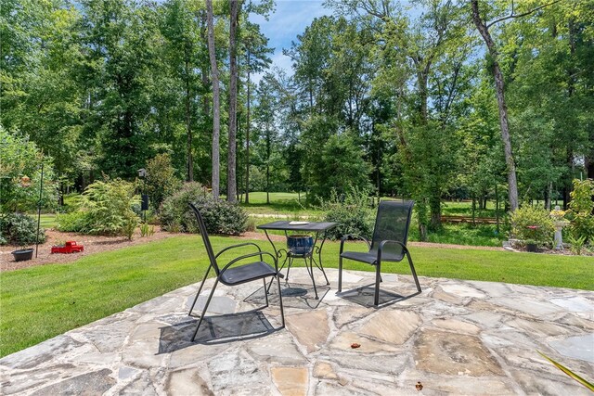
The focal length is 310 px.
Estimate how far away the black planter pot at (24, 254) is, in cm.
568.8
